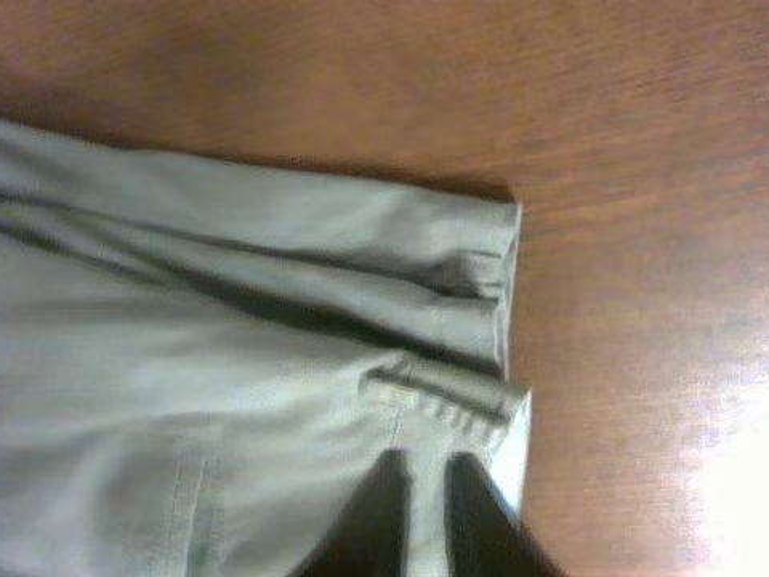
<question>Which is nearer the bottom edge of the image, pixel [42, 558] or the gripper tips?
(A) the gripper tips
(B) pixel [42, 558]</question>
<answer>B</answer>
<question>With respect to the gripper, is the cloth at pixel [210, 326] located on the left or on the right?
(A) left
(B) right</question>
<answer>A</answer>
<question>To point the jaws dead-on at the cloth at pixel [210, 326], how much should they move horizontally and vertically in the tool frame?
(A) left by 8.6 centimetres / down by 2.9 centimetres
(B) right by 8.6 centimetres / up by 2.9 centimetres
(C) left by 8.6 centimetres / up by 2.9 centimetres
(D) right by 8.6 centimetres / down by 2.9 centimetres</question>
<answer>A</answer>
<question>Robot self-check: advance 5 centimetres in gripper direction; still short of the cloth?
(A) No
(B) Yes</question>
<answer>B</answer>
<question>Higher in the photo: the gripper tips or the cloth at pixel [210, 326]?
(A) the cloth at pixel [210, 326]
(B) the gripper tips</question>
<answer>A</answer>
